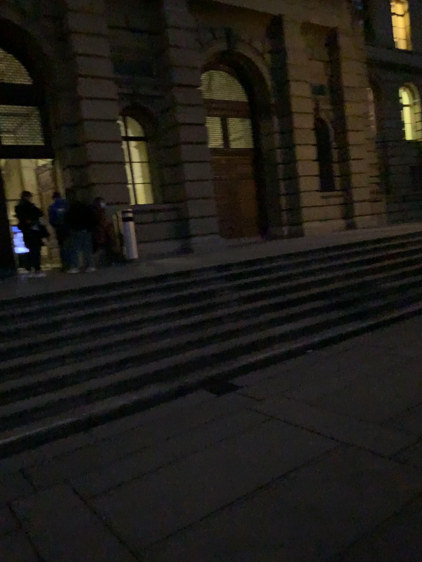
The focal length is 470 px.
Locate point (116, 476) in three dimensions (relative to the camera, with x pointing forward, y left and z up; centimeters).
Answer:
(327, 65, -141)

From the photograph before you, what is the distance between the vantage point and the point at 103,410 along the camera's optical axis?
175 inches

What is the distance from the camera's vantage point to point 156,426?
13.4 ft

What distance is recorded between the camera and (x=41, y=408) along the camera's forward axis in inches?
177

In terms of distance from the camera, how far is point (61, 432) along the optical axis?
414cm

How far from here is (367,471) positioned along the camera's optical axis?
2.94m

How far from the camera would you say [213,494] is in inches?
115

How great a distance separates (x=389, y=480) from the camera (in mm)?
2812

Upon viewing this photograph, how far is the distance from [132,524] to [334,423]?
177cm

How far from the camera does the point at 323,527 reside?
8.09 ft

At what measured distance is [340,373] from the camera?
4828 mm

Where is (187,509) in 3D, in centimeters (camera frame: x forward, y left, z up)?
(278, 14, -139)

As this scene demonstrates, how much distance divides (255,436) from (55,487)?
1.49m

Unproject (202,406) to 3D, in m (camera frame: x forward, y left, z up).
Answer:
(4.45, 0.07, -1.25)
